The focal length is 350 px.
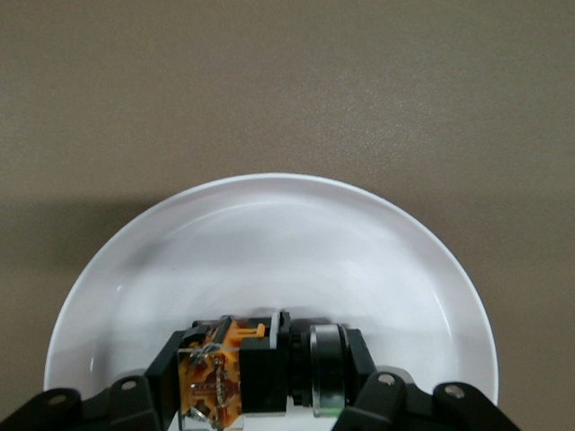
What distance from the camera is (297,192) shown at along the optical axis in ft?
0.460

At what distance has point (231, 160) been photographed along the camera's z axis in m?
0.148

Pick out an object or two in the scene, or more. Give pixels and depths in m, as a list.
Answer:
- orange switch (216,372): 0.126 m
- pink plate (287,243): 0.148 m

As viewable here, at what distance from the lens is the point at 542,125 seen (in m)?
0.153

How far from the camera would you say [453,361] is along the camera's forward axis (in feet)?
0.508

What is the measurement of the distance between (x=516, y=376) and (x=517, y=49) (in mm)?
150

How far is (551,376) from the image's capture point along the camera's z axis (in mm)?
166

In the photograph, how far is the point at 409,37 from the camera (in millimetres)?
146

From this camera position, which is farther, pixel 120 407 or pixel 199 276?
pixel 199 276

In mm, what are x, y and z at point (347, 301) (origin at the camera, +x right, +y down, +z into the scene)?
(25, 37, 152)

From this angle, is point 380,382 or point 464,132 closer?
point 380,382

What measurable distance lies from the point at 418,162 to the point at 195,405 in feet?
0.435

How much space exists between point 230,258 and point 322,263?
0.130ft

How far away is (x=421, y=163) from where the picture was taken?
152 millimetres

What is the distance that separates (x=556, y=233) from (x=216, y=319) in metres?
0.159

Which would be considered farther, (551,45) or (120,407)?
(551,45)

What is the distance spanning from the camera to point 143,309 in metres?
0.147

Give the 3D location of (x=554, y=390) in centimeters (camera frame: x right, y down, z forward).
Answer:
(12.8, 8.4, 16.7)
